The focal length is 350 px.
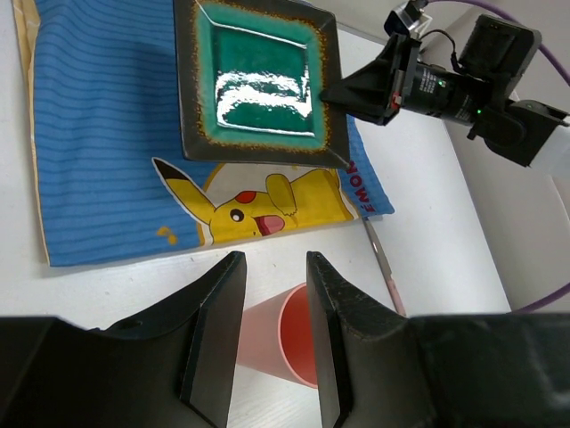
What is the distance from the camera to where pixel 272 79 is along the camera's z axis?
0.395 metres

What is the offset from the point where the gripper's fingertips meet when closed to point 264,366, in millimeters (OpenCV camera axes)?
(-14, 111, 151)

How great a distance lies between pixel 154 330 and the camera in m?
0.067

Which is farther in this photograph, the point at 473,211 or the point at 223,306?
the point at 473,211

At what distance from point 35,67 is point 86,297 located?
22.2 cm

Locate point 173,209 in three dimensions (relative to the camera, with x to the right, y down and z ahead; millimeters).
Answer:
(-123, -10, 375)

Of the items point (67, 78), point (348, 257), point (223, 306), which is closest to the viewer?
point (223, 306)

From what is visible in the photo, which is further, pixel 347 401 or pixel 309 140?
pixel 309 140

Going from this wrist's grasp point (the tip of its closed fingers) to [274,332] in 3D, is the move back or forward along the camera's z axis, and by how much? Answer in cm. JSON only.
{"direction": "forward", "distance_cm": 12.0}

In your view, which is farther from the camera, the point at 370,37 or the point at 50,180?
the point at 370,37

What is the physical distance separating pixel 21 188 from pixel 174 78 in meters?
0.212

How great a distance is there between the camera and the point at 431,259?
0.638 meters

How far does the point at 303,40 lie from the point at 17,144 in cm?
32.2

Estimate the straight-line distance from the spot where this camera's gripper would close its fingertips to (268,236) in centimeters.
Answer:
29.7

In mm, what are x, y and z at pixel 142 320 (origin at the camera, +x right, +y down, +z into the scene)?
(-31, 22, 75)

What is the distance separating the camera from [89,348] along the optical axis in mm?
40

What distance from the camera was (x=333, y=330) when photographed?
0.071 metres

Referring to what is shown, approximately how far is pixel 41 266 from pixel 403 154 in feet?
2.027

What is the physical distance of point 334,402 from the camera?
73mm

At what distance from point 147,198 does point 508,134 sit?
1.325 feet

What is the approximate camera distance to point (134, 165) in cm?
36.7

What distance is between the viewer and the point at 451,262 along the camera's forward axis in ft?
2.207

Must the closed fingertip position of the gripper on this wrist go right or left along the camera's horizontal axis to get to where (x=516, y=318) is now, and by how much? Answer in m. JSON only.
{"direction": "right", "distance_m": 0.028}

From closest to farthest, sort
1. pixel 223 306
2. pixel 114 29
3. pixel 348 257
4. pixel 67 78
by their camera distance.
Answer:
pixel 223 306 → pixel 67 78 → pixel 114 29 → pixel 348 257

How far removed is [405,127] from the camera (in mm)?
730

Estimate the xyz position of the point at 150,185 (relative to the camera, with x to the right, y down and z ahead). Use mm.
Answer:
(-146, -36, 370)

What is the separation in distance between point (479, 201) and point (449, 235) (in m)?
0.214
